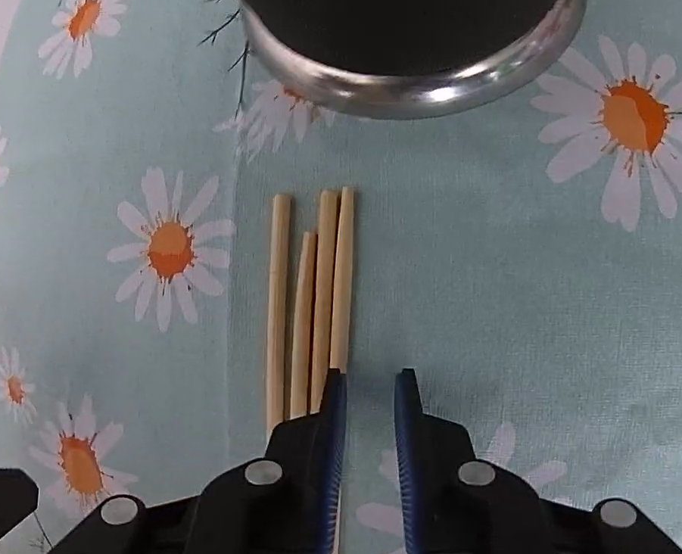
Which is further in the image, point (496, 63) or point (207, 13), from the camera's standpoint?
point (207, 13)

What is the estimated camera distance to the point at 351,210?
0.437 ft

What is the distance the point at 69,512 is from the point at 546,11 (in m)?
0.267

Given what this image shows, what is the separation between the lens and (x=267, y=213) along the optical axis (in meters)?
0.141

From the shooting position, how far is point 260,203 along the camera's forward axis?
0.142m

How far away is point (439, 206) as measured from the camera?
0.417 feet

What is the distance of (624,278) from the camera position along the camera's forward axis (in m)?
0.112

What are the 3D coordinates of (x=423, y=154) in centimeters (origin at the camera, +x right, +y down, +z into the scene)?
(2.3, -3.5, 12.9)

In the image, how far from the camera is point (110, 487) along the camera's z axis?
0.521 feet

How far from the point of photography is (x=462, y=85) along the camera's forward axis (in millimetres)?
121

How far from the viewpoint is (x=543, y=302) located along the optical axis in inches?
4.67

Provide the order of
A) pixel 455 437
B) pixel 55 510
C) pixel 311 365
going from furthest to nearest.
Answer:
pixel 55 510 > pixel 311 365 > pixel 455 437

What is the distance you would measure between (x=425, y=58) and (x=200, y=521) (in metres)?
0.117

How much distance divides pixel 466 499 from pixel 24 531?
0.242 metres

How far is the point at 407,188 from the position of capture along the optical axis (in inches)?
5.11

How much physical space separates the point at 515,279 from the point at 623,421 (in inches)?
2.10

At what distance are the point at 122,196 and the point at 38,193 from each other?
0.184 feet

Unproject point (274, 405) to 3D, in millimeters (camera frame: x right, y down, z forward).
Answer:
(-20, 39, 137)

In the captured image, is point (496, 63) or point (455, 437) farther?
point (496, 63)

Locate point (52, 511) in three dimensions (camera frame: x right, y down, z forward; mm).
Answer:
(-140, 112, 170)

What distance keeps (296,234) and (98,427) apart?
4.43 inches

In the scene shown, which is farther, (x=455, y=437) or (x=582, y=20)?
(x=582, y=20)

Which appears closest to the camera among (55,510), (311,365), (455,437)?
(455,437)
